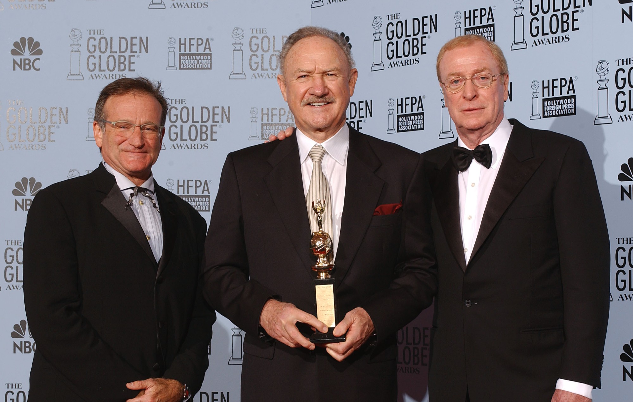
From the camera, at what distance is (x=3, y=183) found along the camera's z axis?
4.62m

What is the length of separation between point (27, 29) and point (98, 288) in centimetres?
303

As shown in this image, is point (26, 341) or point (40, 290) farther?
point (26, 341)

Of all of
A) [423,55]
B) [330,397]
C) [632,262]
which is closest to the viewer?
[330,397]

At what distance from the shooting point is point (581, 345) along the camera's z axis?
239cm

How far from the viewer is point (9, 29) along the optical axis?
4.71m

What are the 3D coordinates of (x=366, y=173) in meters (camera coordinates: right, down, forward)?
(0.20, -0.11, 2.50)

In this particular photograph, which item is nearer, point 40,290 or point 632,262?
point 40,290

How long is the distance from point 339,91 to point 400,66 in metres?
2.20

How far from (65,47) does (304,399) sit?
356cm

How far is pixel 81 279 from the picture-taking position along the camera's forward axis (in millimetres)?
2525

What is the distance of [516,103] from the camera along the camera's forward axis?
4031 mm

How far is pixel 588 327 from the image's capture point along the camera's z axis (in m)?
2.40

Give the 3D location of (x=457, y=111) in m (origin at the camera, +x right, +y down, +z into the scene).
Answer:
(0.63, -0.40, 2.79)

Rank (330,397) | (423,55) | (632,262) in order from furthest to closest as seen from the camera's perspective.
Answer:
(423,55) > (632,262) > (330,397)

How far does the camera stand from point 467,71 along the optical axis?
9.06ft

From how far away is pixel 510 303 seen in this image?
254 centimetres

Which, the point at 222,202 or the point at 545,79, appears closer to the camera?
the point at 222,202

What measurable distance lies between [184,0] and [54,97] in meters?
1.22

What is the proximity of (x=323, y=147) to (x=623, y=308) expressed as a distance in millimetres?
2140

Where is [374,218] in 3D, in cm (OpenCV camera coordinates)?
(22, 7, 243)

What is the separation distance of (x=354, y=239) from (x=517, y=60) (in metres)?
2.26

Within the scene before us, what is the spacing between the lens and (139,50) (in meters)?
4.74
